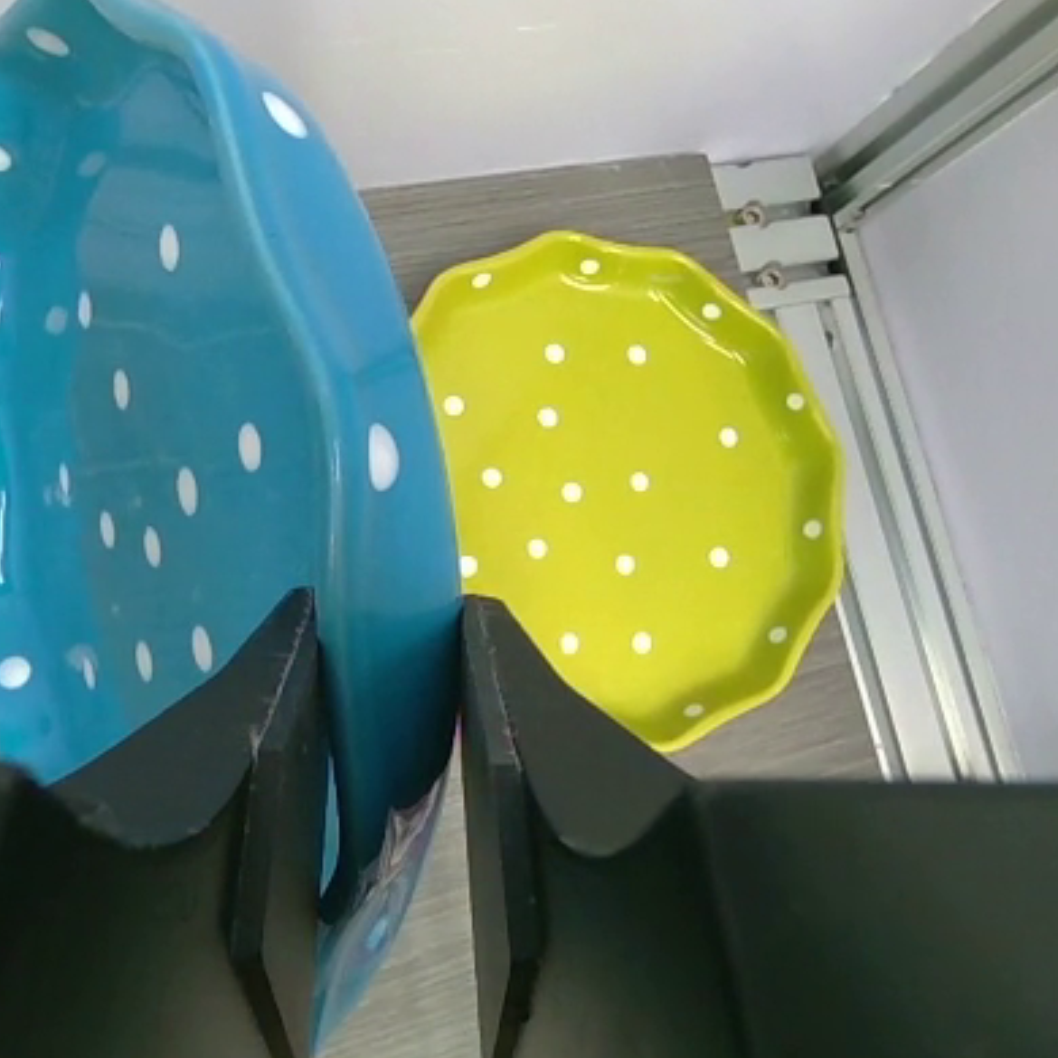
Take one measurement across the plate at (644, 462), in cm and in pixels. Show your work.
Actual size: about 19.1 cm
Edge pixels: (597, 239), (693, 740)
Size in pixels = sqrt((693 - 597)^2 + (740 - 239)^2) = 510 px
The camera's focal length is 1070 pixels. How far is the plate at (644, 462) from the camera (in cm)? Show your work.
Depth = focal length * actual size / size in pixels = 1070 * 19.1 / 510 = 40.1 cm
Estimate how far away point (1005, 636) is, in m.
0.475
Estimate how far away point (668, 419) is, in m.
0.418
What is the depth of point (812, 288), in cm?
48.0
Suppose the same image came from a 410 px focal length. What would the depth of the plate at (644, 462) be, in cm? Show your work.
Depth = focal length * actual size / size in pixels = 410 * 19.1 / 510 = 15.4 cm
